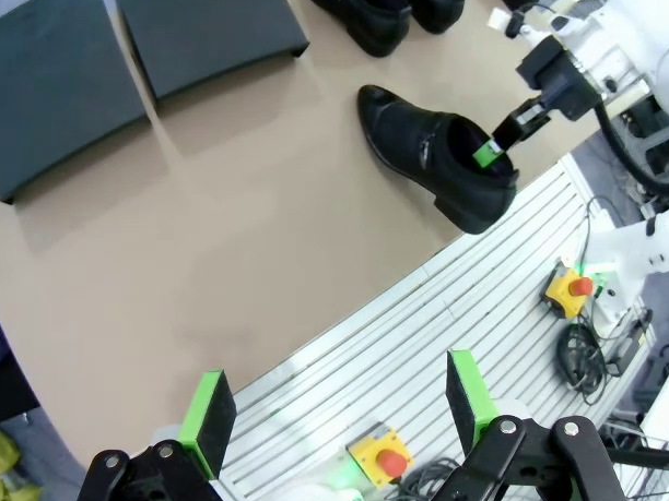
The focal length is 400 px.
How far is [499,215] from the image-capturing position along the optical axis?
45.1cm

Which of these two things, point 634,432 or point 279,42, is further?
point 634,432

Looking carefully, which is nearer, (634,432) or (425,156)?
(425,156)

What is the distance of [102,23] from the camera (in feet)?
1.240

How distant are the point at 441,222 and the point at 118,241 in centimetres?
43.4

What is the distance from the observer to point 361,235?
0.517 m

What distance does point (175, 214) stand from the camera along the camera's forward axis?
460 millimetres

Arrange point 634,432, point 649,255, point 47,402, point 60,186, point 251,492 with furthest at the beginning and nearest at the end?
point 634,432
point 649,255
point 251,492
point 60,186
point 47,402

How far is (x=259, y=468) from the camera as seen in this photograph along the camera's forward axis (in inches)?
21.63

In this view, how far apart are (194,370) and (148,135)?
306 millimetres

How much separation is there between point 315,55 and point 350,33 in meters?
0.078

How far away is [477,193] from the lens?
1.426 feet

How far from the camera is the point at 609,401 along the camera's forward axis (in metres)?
0.739

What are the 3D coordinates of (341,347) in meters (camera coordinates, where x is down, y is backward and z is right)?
(0.156, -0.622, 0.011)

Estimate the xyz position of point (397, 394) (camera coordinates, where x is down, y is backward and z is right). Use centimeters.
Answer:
(24.1, -62.8, 10.5)

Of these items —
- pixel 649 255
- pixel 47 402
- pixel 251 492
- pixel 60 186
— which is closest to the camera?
pixel 47 402

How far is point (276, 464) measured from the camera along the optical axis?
21.94 inches

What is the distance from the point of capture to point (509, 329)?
0.707 m

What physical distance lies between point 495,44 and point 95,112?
710 millimetres

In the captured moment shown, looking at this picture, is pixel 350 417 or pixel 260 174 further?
pixel 350 417

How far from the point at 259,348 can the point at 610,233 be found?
762 mm

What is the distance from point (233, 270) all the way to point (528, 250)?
59.6 cm

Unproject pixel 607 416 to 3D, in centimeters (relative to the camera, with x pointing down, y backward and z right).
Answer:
(39.6, -73.1, 65.7)
